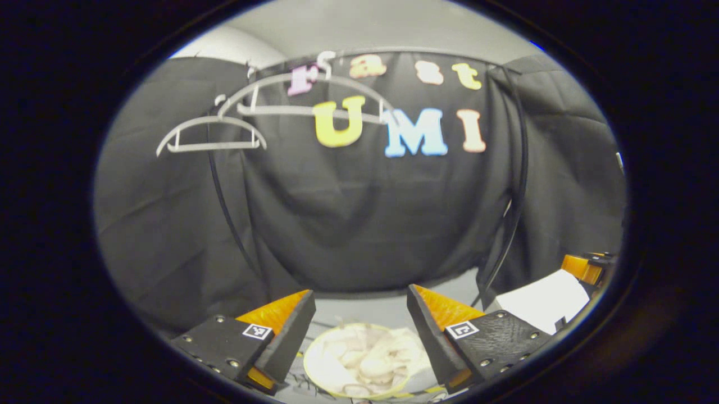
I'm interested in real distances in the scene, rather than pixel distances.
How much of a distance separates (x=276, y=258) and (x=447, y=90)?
5.507ft

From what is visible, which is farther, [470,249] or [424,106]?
[470,249]

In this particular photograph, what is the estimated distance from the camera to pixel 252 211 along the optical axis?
3.361ft

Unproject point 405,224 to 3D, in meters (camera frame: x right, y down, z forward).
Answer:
(0.282, 0.134, 1.056)

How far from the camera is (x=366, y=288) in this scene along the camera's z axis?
3.868 ft

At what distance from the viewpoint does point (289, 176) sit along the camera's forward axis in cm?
100.1

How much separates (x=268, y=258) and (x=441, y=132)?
1419 mm

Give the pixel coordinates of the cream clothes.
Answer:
[365,359]

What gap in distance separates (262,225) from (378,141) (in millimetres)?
932

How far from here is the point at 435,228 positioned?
1.060 m

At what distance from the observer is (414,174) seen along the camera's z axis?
0.972 meters

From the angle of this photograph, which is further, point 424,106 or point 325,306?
point 325,306

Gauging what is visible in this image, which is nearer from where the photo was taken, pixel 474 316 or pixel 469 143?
pixel 474 316

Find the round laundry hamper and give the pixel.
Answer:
(314, 377)

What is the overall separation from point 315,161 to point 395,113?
558 mm

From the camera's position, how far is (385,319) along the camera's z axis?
0.961m

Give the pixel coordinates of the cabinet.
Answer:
[542, 300]

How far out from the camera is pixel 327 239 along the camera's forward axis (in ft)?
3.533

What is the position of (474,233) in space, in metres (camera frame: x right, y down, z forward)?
(0.802, 0.223, 1.039)

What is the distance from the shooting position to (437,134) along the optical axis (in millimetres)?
902
